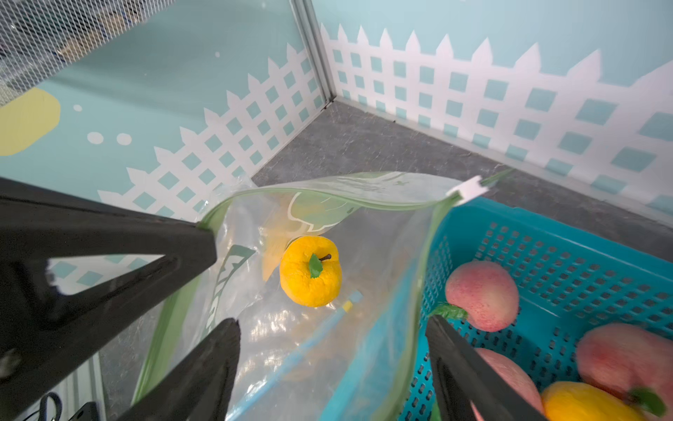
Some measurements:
1. What's the depth of the red peach at (482, 290) in this frame? Report lengths in centimetres. Answer in JSON.
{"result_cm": 25.3}
2. What's the depth of the blue basket at (587, 282) in this frame? Report lengths in centimetres. Answer in JSON.
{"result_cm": 23.4}
3. Sideways distance, fingertips to the red peach at (482, 290)? Report lengths in centimetres. Answer in JSON. Positive means left.
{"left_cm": -16.1}
4. How much left-right adjustment before the fingers are lined up with the blue basket at (587, 282)? Report lengths in centimetres. Answer in JSON. Count left as positive.
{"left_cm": -25.3}
